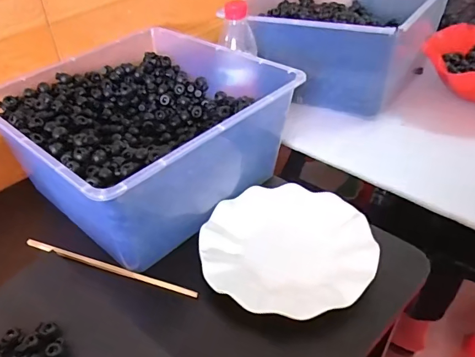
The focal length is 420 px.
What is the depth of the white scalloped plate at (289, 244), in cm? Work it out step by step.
Opposite edges: (198, 250), (380, 250)
Physical size: about 20.3 cm
Size in pixels = 380 - 198 = 182 px
Depth = focal length * physical size / size in pixels = 420 * 20.3 / 182 = 46.8 cm
